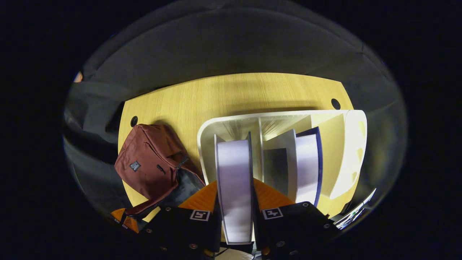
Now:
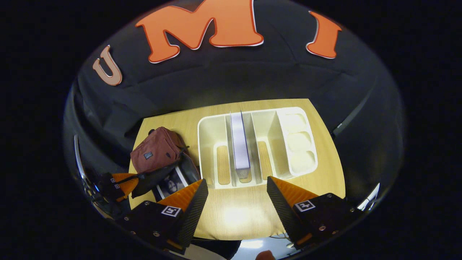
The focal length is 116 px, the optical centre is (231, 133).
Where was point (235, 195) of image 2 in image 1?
hidden
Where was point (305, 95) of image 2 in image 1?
[341, 79]
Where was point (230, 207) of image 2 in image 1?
hidden
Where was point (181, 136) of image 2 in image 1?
[172, 128]
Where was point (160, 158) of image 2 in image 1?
[152, 172]
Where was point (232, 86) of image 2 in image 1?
[259, 49]
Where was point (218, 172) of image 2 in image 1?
hidden
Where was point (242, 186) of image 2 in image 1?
hidden
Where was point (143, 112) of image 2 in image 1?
[119, 99]
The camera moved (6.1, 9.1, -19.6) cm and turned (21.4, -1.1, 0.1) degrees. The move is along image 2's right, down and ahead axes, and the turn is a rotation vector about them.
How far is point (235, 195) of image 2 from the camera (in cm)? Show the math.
Match in image 1: hidden, so can't triangulate
Depth by eye ≈ 37.1 cm
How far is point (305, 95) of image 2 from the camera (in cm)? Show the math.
Match in image 1: (341, 79)
Lens distortion: too large to triangulate
Depth by eye ≈ 53.5 cm
